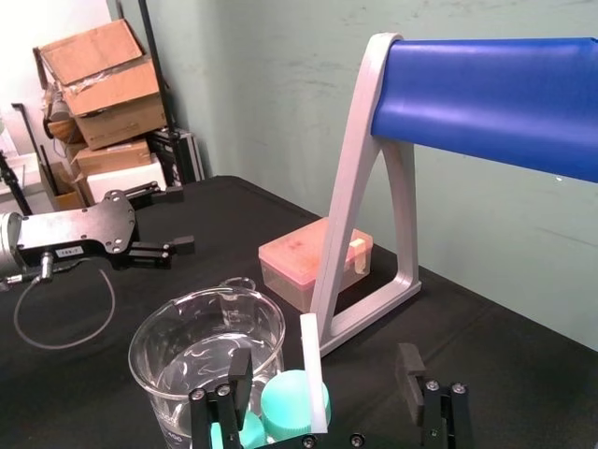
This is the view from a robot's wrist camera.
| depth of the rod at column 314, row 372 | 15.9 centimetres |
